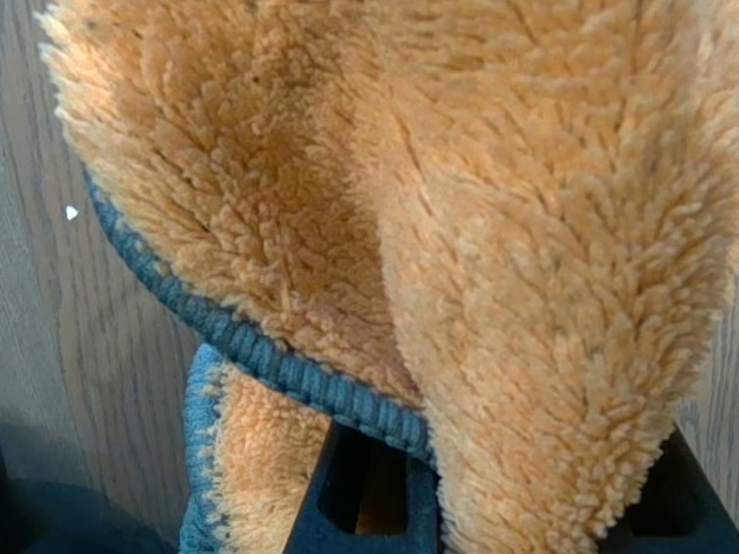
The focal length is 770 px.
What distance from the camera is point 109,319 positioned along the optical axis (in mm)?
475

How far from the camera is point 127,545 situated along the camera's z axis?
0.54 meters

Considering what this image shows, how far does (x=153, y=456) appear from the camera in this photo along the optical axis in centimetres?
51.0

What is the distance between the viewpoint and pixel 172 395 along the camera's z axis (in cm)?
49.2

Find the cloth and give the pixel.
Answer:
(432,193)

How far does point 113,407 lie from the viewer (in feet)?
1.64

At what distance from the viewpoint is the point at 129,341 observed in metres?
0.48

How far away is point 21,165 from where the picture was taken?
1.460 feet
